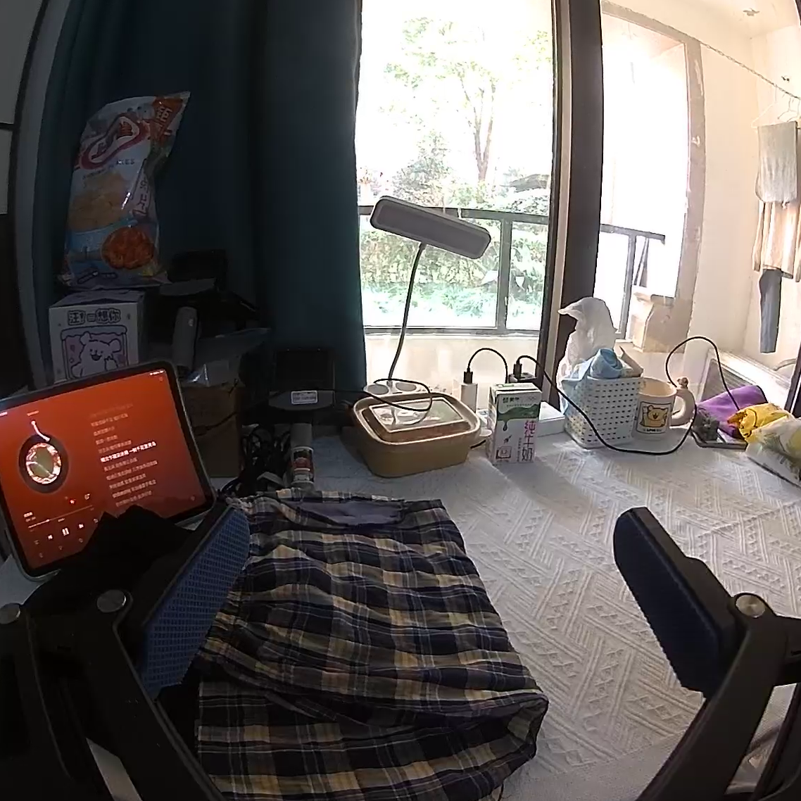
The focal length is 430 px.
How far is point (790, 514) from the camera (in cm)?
42.1
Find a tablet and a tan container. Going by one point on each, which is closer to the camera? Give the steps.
Tablet: pixel (74, 453), depth ≈ 32.5 cm
Tan container: pixel (398, 443), depth ≈ 51.0 cm
Depths: 32.5 < 51.0
Closer: tablet
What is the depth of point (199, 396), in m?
0.43
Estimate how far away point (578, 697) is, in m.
0.24
